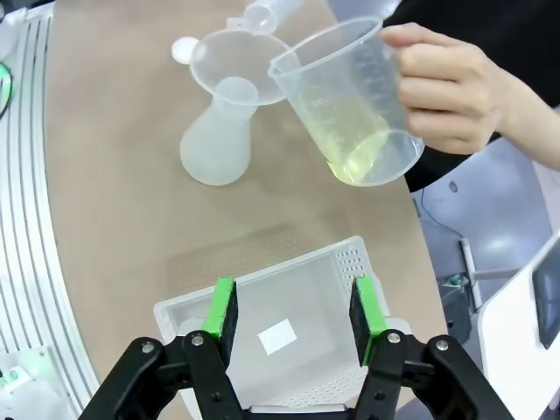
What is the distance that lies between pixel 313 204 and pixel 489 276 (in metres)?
1.622

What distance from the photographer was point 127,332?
0.371 meters

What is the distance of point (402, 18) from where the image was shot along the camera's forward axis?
44.2 cm

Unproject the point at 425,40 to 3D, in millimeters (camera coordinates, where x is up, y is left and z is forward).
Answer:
(125, -102, 183)

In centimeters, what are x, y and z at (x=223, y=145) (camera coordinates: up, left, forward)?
(8.5, 6.9, 36.7)

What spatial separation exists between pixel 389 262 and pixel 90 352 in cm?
50.1

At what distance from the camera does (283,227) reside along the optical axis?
47.8 centimetres

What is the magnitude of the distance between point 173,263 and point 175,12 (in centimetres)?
46.1

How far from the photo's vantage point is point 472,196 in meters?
1.992

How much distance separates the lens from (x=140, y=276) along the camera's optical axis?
39.4cm

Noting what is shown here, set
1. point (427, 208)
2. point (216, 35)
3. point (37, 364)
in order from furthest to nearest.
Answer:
point (427, 208) > point (37, 364) > point (216, 35)

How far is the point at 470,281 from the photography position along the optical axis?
1737mm

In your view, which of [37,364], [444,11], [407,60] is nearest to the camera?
[407,60]

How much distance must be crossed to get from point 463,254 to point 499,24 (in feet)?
6.112

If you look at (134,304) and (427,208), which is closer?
(134,304)

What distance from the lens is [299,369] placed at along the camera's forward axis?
440 millimetres

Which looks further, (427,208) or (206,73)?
(427,208)

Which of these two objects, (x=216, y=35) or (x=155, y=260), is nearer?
(x=216, y=35)

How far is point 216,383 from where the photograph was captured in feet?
0.261

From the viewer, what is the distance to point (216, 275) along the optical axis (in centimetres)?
43.0

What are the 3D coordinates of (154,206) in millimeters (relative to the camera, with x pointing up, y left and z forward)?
(15, 178, 419)

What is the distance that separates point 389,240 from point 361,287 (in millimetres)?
442

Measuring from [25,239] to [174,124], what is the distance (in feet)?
1.138
